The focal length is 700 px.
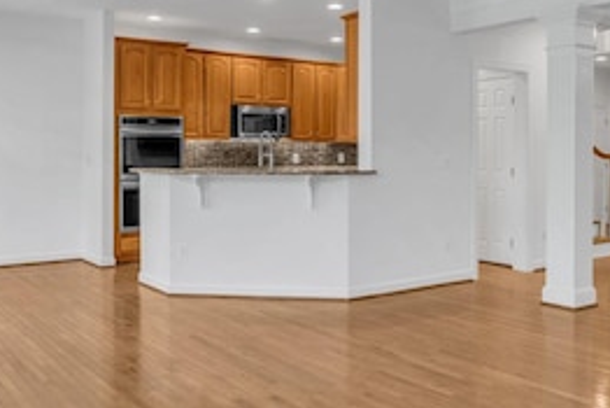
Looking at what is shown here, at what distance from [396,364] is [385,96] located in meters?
2.63

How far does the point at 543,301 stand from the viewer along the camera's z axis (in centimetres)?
577

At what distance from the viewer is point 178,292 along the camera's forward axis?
19.8 ft

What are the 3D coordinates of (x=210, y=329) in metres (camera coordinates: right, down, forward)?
(-0.65, 0.86, 4.94)

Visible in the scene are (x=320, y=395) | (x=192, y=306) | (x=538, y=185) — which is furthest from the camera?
(x=538, y=185)

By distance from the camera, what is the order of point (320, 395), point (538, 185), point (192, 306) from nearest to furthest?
1. point (320, 395)
2. point (192, 306)
3. point (538, 185)

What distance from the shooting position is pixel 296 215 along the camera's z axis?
5.95 m

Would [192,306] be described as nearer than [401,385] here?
No

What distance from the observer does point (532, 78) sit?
287 inches

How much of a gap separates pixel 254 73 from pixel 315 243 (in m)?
3.71

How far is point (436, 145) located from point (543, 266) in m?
2.09

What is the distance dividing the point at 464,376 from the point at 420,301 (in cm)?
191

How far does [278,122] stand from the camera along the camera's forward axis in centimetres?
914

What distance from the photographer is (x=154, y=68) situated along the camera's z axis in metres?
8.17

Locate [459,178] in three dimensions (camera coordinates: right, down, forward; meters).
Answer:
(1.46, -0.25, 6.57)

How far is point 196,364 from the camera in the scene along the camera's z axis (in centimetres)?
415

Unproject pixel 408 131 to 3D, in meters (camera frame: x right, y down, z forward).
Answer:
(0.92, -0.65, 6.16)

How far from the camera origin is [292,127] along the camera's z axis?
9.44 m

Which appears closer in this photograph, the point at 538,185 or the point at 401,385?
the point at 401,385

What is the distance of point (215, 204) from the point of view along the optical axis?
6.00 metres

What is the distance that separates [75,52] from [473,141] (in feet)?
15.0

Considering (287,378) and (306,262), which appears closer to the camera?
(287,378)

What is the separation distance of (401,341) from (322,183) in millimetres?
1720
